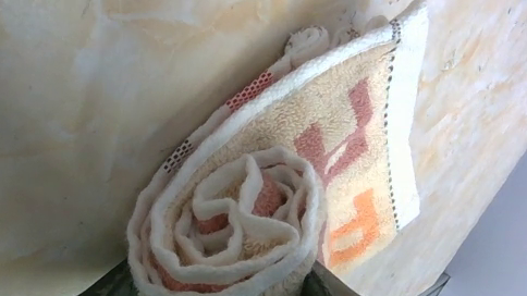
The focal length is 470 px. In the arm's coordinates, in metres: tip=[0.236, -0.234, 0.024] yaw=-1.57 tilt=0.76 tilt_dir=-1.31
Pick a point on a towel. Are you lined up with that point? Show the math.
Towel: at (281, 190)
Going straight down, the gripper lands at: (217, 265)
Error right in the picture ≈ 0.014 m
Error up in the picture ≈ 0.029 m
Picture right, in the arm's axes = (cos(yaw), sin(yaw)) = (cos(-1.57), sin(-1.57)) = (0.001, -1.000)
Picture up, in the arm's axes = (-sin(yaw), cos(yaw)) = (1.000, 0.001)
Move = error right · picture right + error up · picture up = 0.014 · (0.001, -1.000) + 0.029 · (1.000, 0.001) = (0.029, -0.014) m
Target = tip + move = (0.236, -0.234) + (0.029, -0.014) = (0.265, -0.248) m
Length of the move = √(0.029² + (-0.014)²) = 0.032 m
Lined up (within 0.02 m)? 0.032 ≥ 0.02, so no
